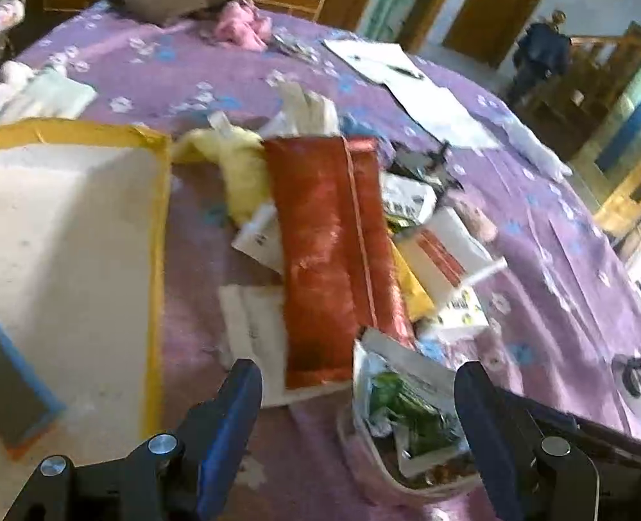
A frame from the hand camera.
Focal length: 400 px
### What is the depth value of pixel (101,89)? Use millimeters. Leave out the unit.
345

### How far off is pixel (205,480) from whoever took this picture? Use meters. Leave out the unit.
0.068

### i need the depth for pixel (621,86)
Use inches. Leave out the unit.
96.7

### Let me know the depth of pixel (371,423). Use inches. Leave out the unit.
6.8

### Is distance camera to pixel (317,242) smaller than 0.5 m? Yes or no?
yes

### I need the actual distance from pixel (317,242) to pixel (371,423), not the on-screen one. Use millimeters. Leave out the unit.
105

